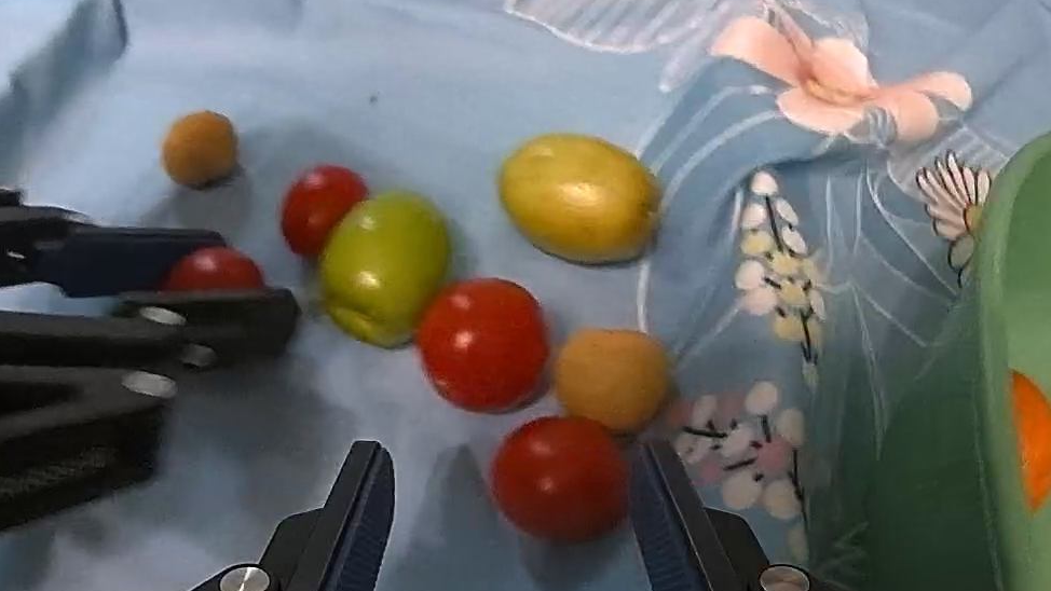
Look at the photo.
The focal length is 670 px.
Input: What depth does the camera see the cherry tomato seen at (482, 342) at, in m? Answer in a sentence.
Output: The range from the camera to the cherry tomato seen at (482, 342) is 0.147 m.
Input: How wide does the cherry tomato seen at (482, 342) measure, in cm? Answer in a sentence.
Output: Side to side, the width of the cherry tomato seen at (482, 342) is about 3.0 cm.
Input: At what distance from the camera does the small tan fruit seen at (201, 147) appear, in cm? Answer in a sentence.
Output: The range from the camera to the small tan fruit seen at (201, 147) is 19.5 cm.
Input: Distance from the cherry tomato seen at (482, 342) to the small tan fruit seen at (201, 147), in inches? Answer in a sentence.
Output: The distance separating the small tan fruit seen at (201, 147) and the cherry tomato seen at (482, 342) is roughly 4.7 in.
